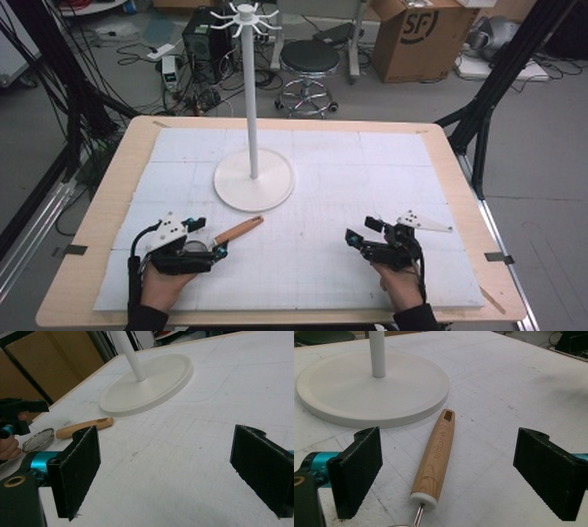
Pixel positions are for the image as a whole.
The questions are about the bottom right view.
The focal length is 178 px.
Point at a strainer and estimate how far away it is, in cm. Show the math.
Pixel: (435, 458)
Edges: (419, 467), (444, 478)
Size in the image = √((444 - 419)² + (478 - 467)²) = 27 px
Actual size ≈ 2.2 cm
Distance = focal length × actual size / size in the image = 178 × 2.2 / 27 = 14.5 cm
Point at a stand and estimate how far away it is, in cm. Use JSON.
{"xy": [372, 388], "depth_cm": 23.7}
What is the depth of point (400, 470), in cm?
16.1
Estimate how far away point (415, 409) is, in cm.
21.4
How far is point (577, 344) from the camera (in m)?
0.287
